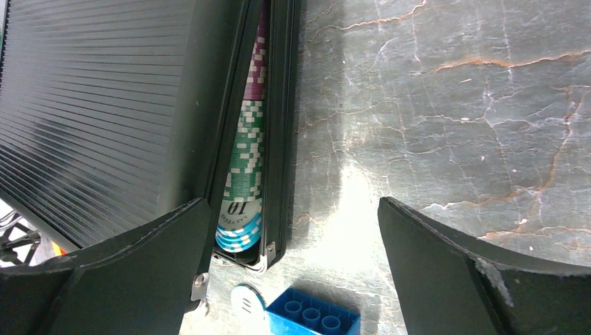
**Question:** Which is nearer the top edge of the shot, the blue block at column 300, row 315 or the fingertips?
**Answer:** The fingertips

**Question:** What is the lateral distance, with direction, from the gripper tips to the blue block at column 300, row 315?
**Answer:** Right: 6 mm

